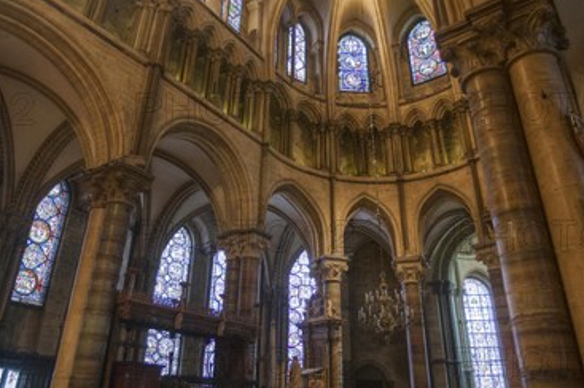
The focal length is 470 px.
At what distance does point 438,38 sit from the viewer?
22.1 feet

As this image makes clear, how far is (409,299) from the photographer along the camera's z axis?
49.6ft

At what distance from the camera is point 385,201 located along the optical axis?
16579mm

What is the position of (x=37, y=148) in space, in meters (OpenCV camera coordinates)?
(-7.25, -1.32, 13.30)

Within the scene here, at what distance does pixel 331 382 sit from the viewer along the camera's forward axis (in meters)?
13.5

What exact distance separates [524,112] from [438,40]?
5.80 ft

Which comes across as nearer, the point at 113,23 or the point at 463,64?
the point at 463,64

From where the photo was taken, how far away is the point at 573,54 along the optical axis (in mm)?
10266

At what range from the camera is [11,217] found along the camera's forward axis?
512 inches

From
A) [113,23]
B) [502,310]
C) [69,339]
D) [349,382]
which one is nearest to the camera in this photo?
[69,339]

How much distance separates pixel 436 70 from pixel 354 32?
417 cm

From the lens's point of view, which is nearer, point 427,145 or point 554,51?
point 554,51

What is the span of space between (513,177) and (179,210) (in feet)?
45.9

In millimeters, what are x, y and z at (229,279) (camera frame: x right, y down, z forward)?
(-1639, 2214, 12668)

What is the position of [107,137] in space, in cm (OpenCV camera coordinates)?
(-389, -121, 982)

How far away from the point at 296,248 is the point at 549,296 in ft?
56.5

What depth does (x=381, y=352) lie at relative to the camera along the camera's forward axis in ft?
69.5

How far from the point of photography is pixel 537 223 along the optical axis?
526 cm

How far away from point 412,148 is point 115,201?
447 inches

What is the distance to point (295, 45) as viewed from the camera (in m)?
18.3

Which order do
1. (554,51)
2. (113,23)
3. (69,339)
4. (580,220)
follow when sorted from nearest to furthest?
1. (580,220)
2. (554,51)
3. (69,339)
4. (113,23)

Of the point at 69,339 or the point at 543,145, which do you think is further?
the point at 69,339

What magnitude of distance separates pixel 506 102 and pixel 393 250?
1066 centimetres
